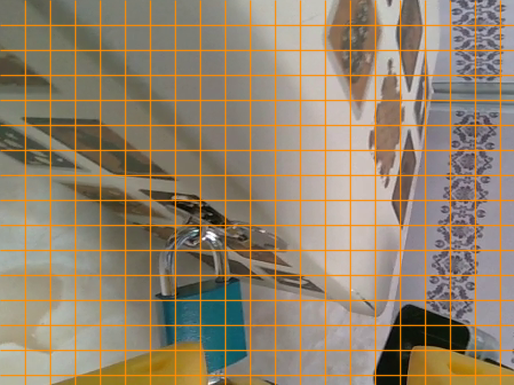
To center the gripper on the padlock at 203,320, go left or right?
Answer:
Left.
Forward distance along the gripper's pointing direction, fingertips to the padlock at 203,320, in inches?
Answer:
~1.2 inches.
